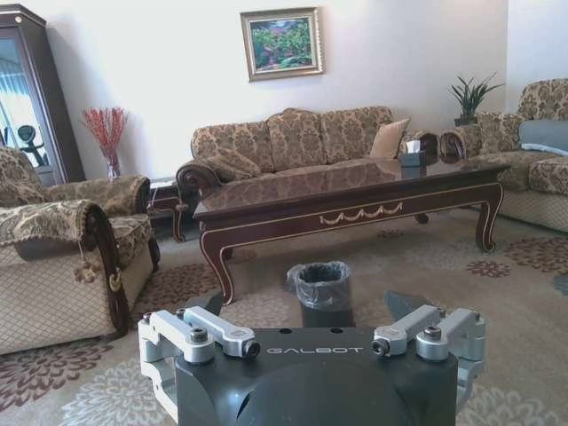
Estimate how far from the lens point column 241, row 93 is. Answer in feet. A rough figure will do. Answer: 12
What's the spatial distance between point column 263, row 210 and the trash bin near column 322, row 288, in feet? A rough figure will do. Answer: 2
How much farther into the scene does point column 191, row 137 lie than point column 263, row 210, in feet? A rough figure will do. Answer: 6
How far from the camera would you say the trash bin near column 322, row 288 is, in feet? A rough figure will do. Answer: 4
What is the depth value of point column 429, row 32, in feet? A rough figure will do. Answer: 12
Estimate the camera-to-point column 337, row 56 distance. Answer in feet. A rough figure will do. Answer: 12
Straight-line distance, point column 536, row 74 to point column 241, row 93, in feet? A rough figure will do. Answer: 10
